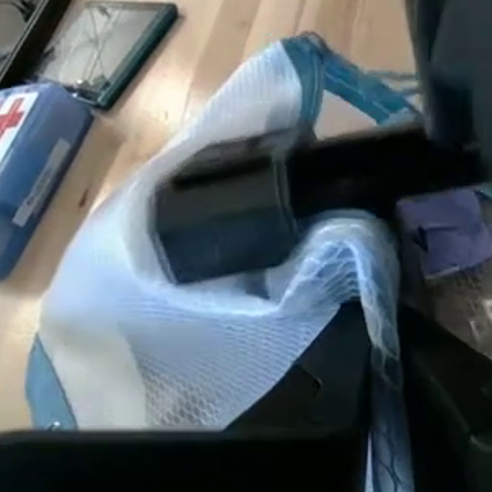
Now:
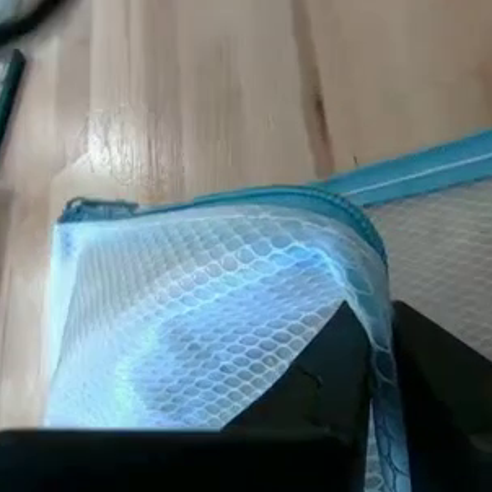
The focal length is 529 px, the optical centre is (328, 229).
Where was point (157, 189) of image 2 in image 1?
hidden
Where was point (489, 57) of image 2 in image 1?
out of view
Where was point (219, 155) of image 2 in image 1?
hidden
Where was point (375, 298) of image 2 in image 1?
on the gripper
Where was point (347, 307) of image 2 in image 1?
on the gripper
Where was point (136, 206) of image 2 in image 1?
hidden
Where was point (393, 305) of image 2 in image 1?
on the gripper
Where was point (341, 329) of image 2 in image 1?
on the gripper
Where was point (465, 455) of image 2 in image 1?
on the gripper
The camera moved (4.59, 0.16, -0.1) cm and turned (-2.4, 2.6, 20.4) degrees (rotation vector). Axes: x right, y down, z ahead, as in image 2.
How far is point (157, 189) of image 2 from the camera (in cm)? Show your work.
In image 1: hidden, so can't triangulate
Depth: about 28.1 cm
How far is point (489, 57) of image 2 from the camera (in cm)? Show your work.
In image 1: out of view, so can't triangulate
Depth: about 18.6 cm
